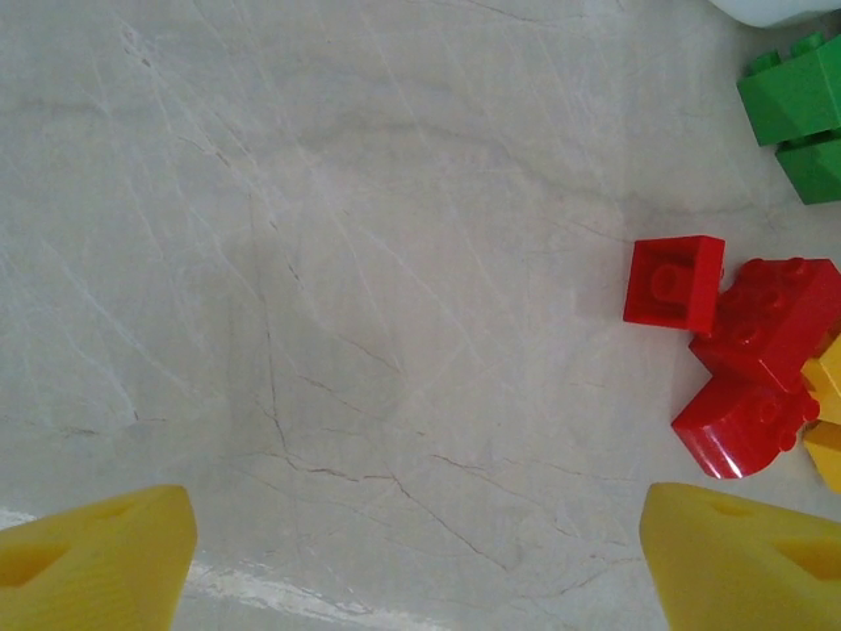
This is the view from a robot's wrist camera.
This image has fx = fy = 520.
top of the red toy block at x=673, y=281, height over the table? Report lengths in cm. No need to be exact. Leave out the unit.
3
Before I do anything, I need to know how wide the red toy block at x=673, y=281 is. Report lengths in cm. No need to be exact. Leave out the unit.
3
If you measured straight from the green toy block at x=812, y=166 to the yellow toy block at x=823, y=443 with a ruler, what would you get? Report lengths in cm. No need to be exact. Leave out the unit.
12
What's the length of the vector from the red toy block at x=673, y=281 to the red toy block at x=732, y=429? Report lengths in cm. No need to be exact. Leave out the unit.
7
